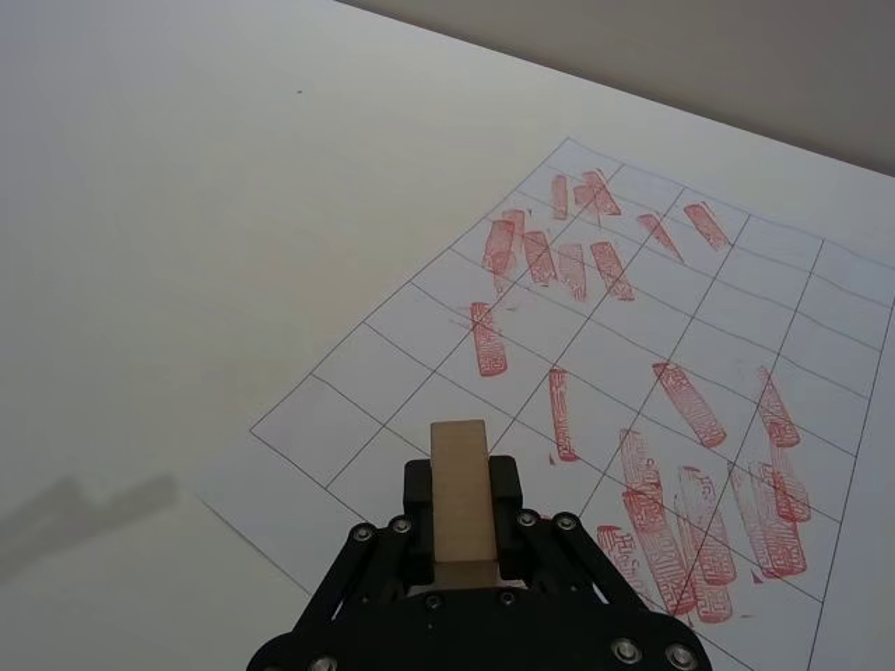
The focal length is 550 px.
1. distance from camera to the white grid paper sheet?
23.2 cm.
